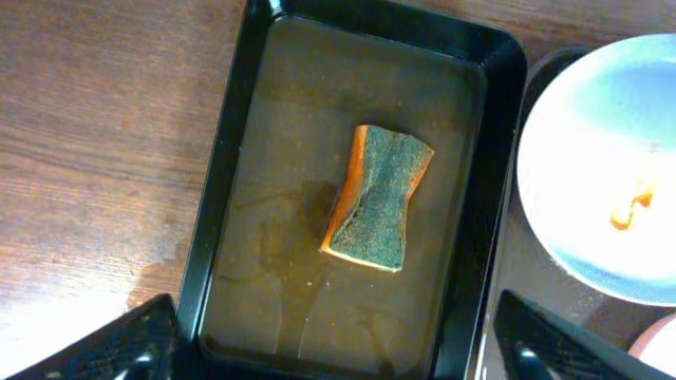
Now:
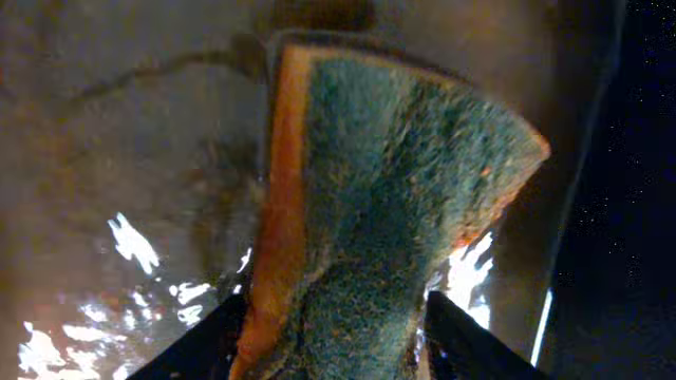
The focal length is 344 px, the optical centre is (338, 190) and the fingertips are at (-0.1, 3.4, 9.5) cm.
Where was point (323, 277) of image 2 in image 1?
[368, 190]
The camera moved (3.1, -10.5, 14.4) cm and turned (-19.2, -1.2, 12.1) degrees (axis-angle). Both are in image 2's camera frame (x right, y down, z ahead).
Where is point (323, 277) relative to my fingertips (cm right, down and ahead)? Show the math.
Match in image 1: (368, 190)
Lens distortion: small
With the camera's turn undone = (368, 190) rotated by (19.2, 1.2, -12.1) degrees = (364, 63)
Shift in y = 63 - 277 = -214 px
Pixels from centre = 63 - 190 = -127 px
Depth = (focal length * move down - pixels from centre * move ahead) / shift = (344 * (-10.5) - (-127) * 14.4) / (-214) = (-3612 - (-1828.8)) / (-214) = -1783.2 / (-214) = 8.3 cm
Right of the camera = (x - centre x) * depth / focal length = (323 - 338) * 8.3 / 344 = -0.4 cm
Down from the camera = (y - centre y) * depth / focal length = (277 - 190) * 8.3 / 344 = 2.1 cm
From the fingertips = (right, down, depth) - fingertips = (-0.4, 2.1, 8.3) - (-0.1, 3.4, 9.5) = (-0.3, -1.3, -1.2) cm
Between the fingers? maybe
